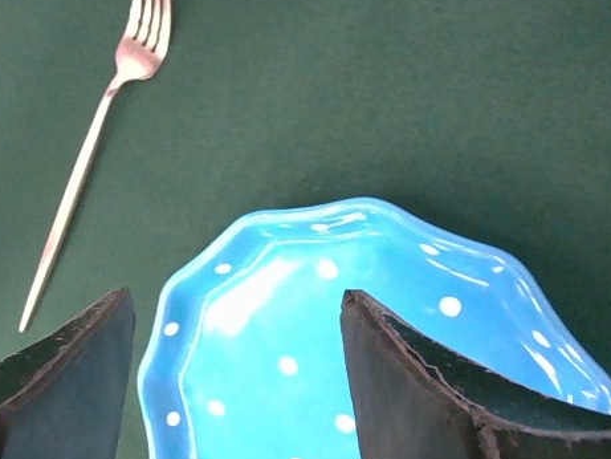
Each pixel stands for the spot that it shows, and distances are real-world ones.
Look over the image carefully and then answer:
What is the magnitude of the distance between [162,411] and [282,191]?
12.0 centimetres

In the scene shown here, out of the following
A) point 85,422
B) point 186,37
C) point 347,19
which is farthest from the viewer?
point 186,37

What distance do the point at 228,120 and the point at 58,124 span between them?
104mm

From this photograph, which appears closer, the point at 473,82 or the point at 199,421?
the point at 473,82

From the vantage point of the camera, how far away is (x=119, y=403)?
0.13 meters

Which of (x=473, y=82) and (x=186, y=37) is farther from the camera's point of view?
(x=186, y=37)

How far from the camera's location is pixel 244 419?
0.856 feet

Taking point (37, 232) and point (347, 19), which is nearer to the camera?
point (347, 19)

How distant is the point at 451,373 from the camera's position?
92mm

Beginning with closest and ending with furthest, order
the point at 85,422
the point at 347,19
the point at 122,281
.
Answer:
the point at 85,422 → the point at 347,19 → the point at 122,281

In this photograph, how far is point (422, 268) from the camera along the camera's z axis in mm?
219

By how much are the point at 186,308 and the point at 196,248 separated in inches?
1.17

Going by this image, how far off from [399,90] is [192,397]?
6.58 inches

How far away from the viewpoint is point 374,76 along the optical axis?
0.745 feet

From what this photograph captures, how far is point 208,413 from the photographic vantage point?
10.55 inches

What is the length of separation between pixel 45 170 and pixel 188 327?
0.12 metres

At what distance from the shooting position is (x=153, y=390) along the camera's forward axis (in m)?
0.26

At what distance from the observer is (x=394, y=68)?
224 mm

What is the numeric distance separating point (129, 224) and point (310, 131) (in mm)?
108

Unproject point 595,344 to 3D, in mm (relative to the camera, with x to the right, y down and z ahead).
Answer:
(99, 40, 209)

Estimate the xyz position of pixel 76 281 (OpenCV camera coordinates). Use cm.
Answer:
(-12.6, 2.9, 30.2)

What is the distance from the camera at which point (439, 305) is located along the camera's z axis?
0.22 metres

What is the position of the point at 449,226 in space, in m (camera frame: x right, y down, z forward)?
(0.054, -0.001, 0.223)
